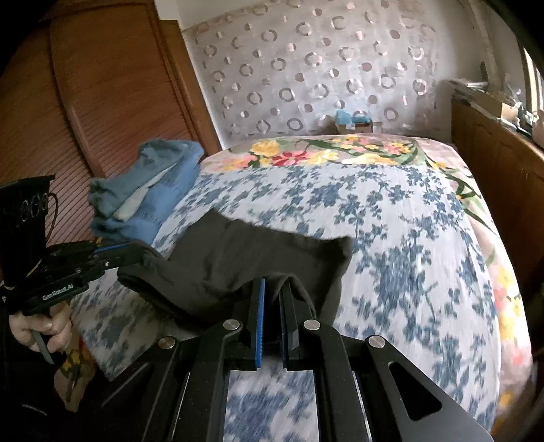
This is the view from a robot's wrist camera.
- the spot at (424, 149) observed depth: 34.1 inches.
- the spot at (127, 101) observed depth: 26.9 inches.
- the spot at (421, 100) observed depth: 45.9 inches.
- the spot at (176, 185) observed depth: 14.7 inches.
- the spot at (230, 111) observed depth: 74.0 inches.
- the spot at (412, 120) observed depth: 52.4 inches.
